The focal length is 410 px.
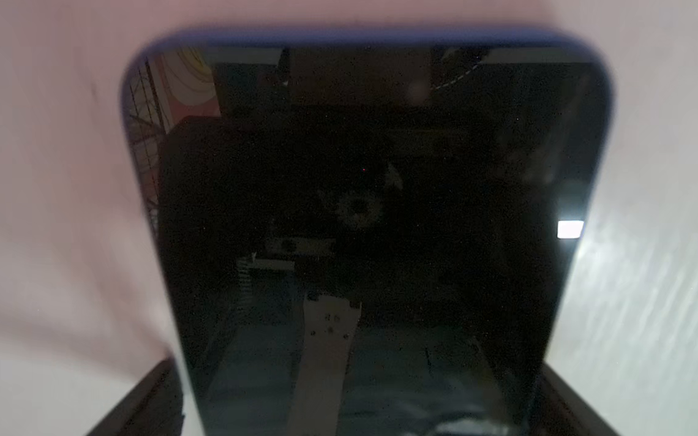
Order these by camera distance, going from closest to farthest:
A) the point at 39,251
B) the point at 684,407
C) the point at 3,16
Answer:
1. the point at 3,16
2. the point at 39,251
3. the point at 684,407

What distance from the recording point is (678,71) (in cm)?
6.2

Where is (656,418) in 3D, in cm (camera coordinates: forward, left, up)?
(10.9, -7.5, -4.5)

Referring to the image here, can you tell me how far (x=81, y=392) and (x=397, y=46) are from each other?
0.102m

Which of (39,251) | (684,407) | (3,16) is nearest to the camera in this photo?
(3,16)

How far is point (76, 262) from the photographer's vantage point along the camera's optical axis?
0.267 feet

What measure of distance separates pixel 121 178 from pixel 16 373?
58 millimetres

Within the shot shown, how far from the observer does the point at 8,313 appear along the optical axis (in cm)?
8.8

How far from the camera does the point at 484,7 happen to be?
2.25 inches

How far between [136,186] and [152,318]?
0.030m

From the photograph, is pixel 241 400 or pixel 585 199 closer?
pixel 585 199

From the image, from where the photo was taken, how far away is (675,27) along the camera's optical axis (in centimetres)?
5.8

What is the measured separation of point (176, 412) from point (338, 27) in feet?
0.273

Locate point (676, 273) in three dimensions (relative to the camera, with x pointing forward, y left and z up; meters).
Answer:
(0.084, -0.065, -0.010)

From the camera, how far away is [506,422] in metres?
0.096

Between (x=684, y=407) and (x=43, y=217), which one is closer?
(x=43, y=217)

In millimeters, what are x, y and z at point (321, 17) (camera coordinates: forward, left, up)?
(57, 4, 28)

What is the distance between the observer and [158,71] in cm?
6.1

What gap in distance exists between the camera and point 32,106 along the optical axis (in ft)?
0.211

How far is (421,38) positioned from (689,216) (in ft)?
0.198

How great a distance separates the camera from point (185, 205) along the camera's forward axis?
7.2cm

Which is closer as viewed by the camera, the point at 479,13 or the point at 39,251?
the point at 479,13

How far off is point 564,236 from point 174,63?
7.2 cm
